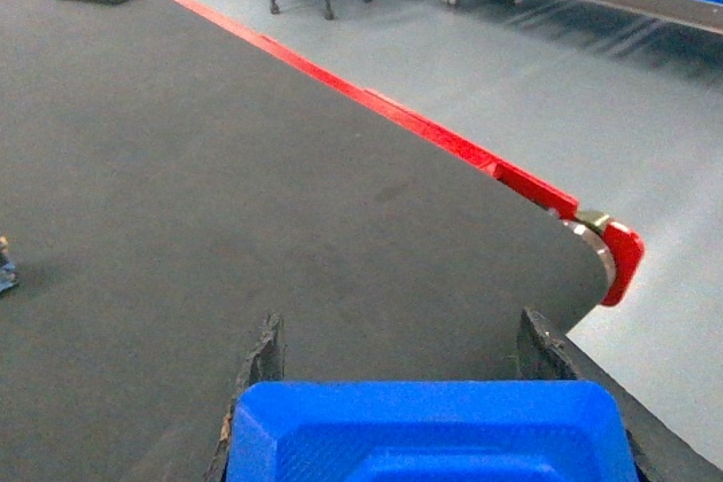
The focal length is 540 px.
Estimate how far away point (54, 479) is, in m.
0.339
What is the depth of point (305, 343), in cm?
41.7
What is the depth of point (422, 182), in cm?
57.4
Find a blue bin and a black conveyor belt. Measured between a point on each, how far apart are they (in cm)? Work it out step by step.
Blue bin: pixel (343, 453), depth ~ 6.0 cm
Black conveyor belt: pixel (182, 189), depth ~ 57.7 cm
Difference in the image plane ~ 18.8 cm
Depth difference = 57.7 - 6.0 = 51.7 cm
Straight-line distance = sqrt(difference in the image plane**2 + depth difference**2) = sqrt(18.8**2 + 51.7**2) = 55.0 cm
